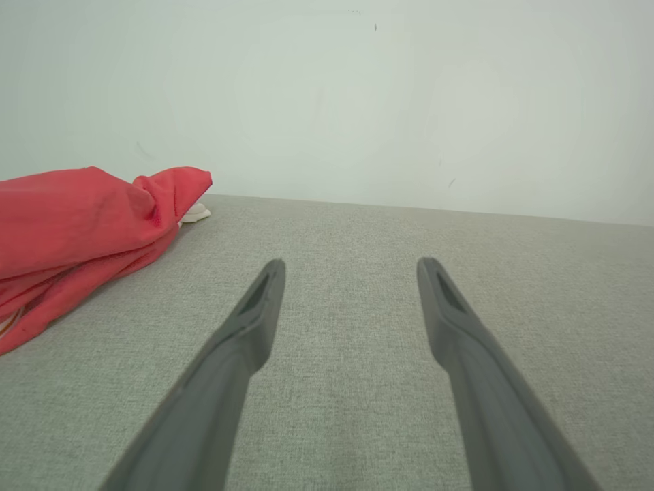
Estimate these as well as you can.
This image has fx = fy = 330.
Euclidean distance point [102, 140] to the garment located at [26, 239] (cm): 49.8
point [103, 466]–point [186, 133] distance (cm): 57.3
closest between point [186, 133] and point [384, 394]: point [384, 394]
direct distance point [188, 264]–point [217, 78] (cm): 40.8
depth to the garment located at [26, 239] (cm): 22.8
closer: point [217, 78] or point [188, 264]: point [188, 264]
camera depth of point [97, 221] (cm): 26.0
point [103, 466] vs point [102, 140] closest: point [103, 466]
